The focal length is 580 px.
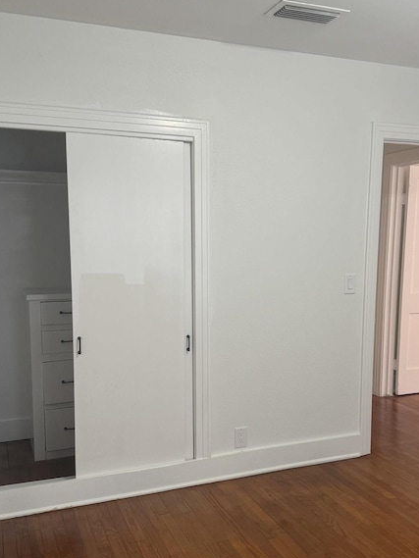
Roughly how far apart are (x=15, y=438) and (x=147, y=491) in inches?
62.9

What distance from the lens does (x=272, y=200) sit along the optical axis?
3.57 metres

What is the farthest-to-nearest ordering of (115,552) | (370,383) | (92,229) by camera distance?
1. (370,383)
2. (92,229)
3. (115,552)

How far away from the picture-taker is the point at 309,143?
11.9ft

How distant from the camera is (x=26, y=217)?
4.59 meters

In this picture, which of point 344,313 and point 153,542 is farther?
point 344,313

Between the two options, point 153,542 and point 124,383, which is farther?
point 124,383

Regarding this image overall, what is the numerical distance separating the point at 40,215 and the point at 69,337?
1.10 m

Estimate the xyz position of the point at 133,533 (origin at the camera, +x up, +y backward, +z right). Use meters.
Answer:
(-1.29, -2.91, -0.38)

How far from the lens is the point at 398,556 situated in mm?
2627

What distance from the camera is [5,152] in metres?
3.92

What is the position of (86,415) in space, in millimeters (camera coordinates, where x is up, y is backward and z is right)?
(-767, -3289, -686)

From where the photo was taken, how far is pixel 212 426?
3.52 m

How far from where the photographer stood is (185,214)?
3415 millimetres

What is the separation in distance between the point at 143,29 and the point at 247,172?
3.08 feet

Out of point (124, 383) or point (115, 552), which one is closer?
point (115, 552)

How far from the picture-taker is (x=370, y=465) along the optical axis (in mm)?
3733

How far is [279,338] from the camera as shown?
12.0ft

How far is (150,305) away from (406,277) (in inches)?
115

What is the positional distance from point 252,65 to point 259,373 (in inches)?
72.2

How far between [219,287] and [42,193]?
6.23 ft

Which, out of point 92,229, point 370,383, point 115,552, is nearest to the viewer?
point 115,552

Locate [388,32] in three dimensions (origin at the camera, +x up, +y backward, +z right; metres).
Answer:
(1.31, -3.14, 0.95)
